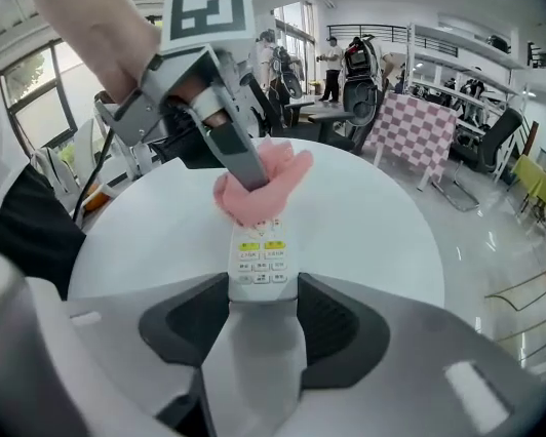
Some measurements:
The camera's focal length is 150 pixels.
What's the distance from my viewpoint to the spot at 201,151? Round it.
around 15 cm
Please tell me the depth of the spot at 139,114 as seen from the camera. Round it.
around 9 cm
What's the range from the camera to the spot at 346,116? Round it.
around 60 cm
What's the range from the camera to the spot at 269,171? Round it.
around 15 cm
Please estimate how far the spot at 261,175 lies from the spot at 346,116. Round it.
around 73 cm
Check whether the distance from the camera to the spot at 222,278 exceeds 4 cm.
yes
